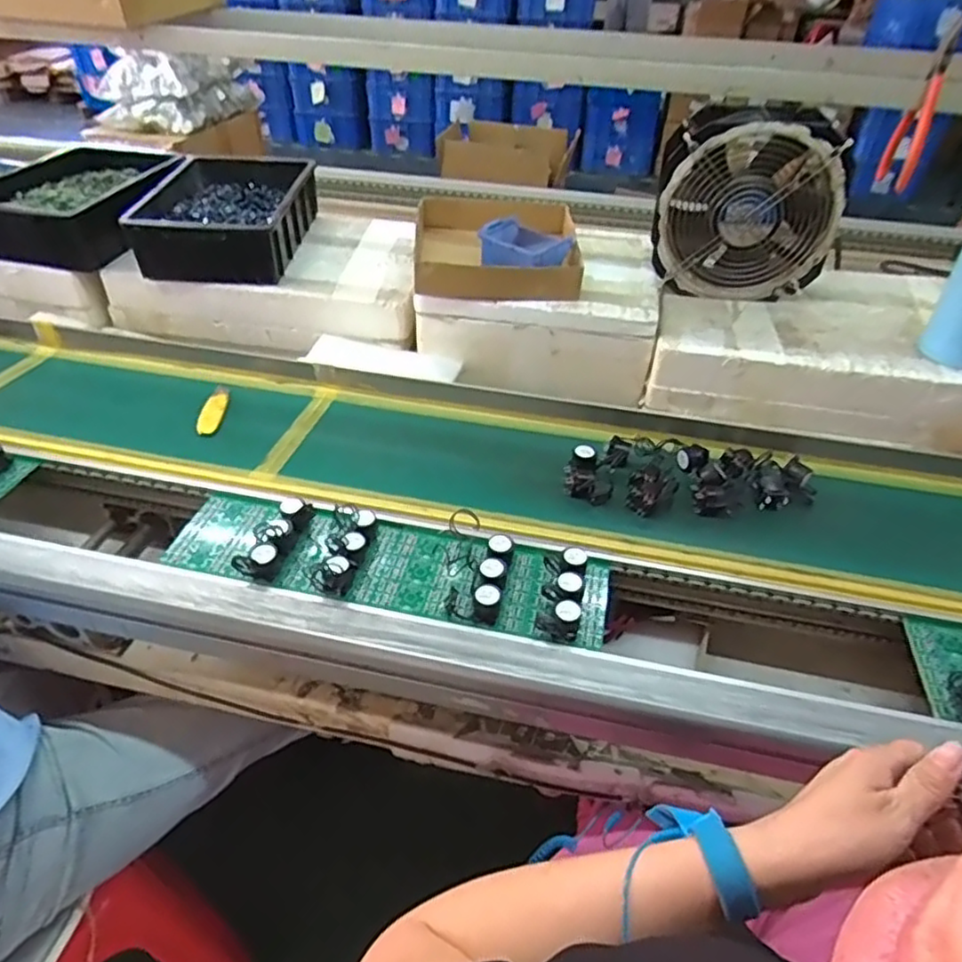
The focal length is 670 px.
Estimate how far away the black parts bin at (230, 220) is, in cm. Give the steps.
Opposite edges: (120, 218), (312, 223)
Physical size: about 28.7 cm
Apparent size = sqrt((312 - 120)^2 + (223 - 218)^2) = 192 px
Distance = focal length * physical size / apparent size = 670 * 28.7 / 192 = 100.2 cm
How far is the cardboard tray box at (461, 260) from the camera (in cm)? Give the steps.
Opposite edges: (414, 247), (582, 255)
Physical size: about 23.0 cm
Apparent size = sqrt((582 - 414)^2 + (255 - 247)^2) = 168 px
Distance = focal length * physical size / apparent size = 670 * 23.0 / 168 = 91.7 cm
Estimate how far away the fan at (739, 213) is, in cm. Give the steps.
Opposite edges: (654, 204), (846, 204)
Physical size: about 24.4 cm
Apparent size = 846 - 654 = 192 px
Distance = focal length * physical size / apparent size = 670 * 24.4 / 192 = 85.1 cm
